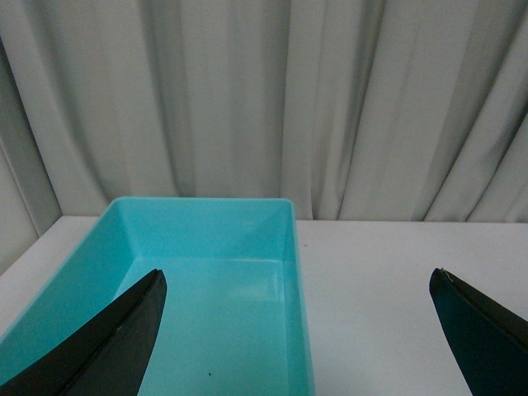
To be level with the turquoise bin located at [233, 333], the gripper must still advance 17.6 cm.
To line the gripper up with the turquoise bin in its own frame, it must move 25.1 cm down.
For the fingers to line up with the turquoise bin, the hand should shift 4.3 cm left.
